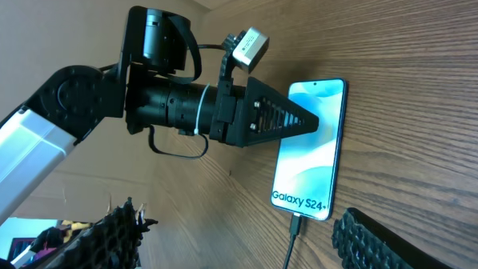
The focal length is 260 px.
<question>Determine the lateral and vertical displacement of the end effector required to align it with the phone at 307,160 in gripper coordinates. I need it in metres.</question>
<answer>Right 0.07 metres, down 0.09 metres</answer>
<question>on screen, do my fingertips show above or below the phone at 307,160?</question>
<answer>Below</answer>
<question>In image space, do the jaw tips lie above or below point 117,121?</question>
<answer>Below</answer>
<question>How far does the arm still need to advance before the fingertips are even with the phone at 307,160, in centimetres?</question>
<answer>19 centimetres</answer>
